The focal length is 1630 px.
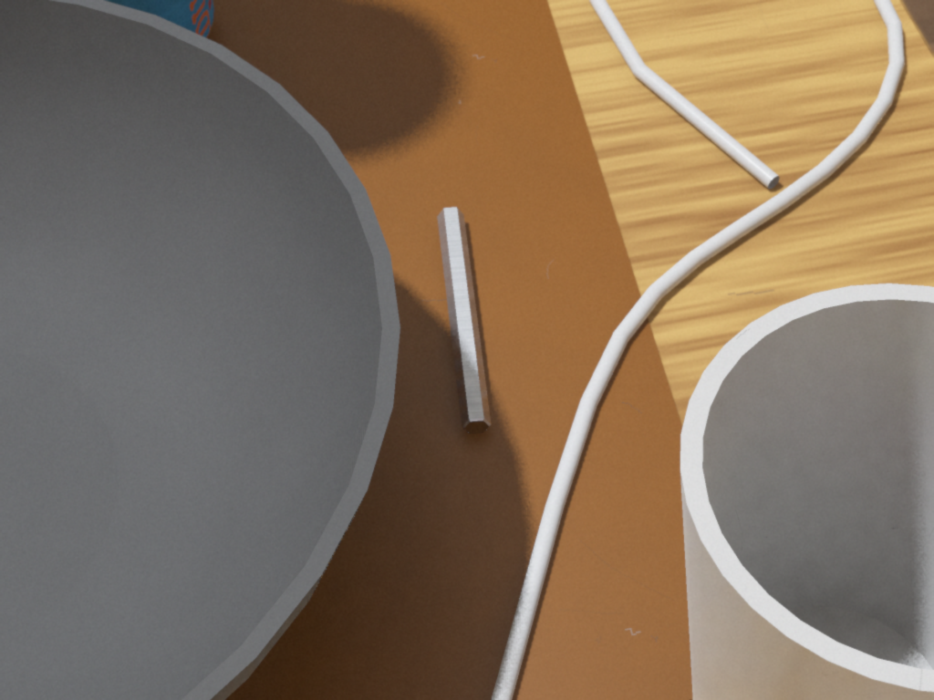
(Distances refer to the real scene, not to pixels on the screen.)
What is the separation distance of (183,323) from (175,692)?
3.42 inches

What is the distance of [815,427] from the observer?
25.6cm

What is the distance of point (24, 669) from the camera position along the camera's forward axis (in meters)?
0.28

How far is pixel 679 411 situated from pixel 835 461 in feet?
0.20

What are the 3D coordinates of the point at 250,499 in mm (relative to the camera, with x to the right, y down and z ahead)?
(-39, 27, 293)

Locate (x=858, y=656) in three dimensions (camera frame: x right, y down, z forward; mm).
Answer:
(49, 38, 203)

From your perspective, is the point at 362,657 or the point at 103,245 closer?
the point at 362,657

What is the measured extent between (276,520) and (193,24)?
0.464ft

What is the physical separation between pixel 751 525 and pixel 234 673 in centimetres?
8.8

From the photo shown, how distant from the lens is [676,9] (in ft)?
1.30

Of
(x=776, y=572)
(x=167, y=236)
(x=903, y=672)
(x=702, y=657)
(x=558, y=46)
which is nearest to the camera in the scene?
(x=903, y=672)

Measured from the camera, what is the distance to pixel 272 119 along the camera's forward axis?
307mm

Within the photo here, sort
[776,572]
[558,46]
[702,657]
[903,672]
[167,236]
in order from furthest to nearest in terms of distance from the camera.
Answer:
[558,46], [167,236], [776,572], [702,657], [903,672]

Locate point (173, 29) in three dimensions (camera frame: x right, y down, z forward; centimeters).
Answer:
(-5.7, -6.2, 31.6)

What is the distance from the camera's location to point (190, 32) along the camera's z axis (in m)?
0.32

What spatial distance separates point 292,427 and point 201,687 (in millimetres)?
73

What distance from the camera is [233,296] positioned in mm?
318

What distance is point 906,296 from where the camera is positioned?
0.24 m

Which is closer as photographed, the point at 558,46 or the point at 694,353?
the point at 694,353

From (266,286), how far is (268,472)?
0.04 meters

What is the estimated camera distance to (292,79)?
1.250ft

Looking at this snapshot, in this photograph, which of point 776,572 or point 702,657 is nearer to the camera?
point 702,657

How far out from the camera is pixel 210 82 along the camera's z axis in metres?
0.32
